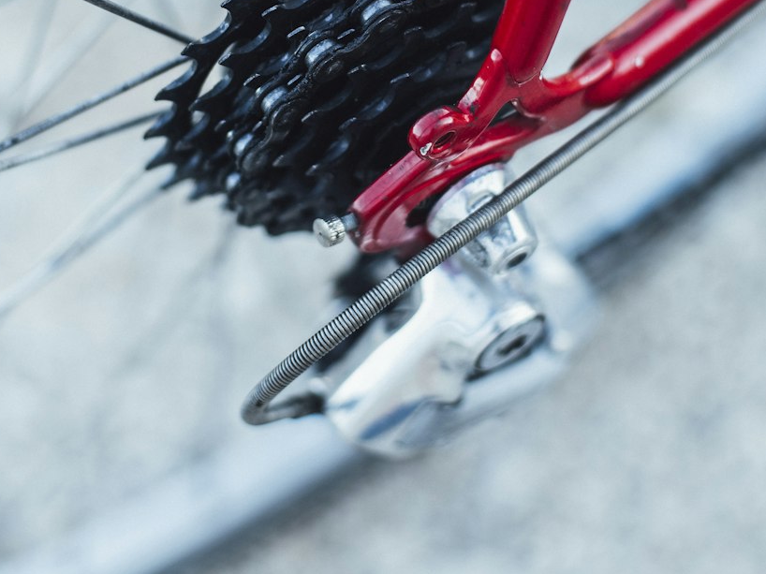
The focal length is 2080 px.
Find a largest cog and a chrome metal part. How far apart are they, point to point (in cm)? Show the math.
Largest cog: pixel (344, 51), depth ≈ 42.1 cm
Chrome metal part: pixel (460, 334), depth ≈ 47.8 cm
Offset across the image ≈ 7.1 cm
Depth offset = 47.8 - 42.1 = 5.7 cm
Total distance = sqrt(offset across the image^2 + depth offset^2) = sqrt(7.1^2 + 5.7^2) = 9.1 cm
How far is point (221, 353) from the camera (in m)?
0.67
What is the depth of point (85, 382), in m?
0.67
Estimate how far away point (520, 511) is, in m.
0.65
